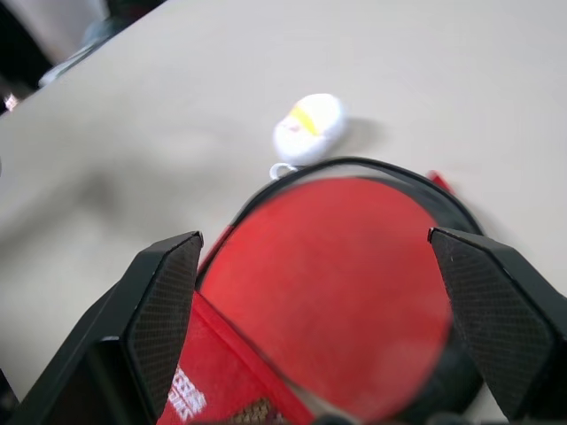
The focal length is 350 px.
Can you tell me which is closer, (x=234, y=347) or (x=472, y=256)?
(x=472, y=256)

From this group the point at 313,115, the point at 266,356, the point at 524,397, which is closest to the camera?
the point at 524,397

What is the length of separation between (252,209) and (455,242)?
0.207 meters

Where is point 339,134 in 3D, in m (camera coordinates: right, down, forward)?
(0.050, -0.063, 0.279)

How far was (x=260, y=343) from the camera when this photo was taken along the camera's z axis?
0.202 meters

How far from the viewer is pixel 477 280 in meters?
0.080

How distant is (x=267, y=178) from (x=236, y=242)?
7.6 cm

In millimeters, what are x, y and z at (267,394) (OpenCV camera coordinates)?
(-5, 98, 185)

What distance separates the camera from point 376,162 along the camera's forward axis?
0.252m

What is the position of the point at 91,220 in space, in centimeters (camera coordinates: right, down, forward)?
(-18.5, 0.7, 34.2)

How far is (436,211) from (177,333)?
178 millimetres

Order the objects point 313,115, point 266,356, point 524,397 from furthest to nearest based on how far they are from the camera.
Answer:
point 313,115, point 266,356, point 524,397

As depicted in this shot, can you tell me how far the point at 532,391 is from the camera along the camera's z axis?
0.208 ft

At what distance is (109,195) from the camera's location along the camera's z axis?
0.355m

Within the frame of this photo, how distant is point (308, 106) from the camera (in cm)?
27.8

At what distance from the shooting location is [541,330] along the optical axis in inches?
2.37

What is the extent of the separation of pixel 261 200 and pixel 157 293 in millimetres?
194

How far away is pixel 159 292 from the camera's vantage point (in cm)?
7.1

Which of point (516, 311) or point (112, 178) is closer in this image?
point (516, 311)

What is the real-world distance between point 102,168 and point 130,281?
0.366m

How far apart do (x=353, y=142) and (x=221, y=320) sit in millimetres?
182

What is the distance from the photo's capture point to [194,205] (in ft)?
1.017

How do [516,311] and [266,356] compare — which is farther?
[266,356]
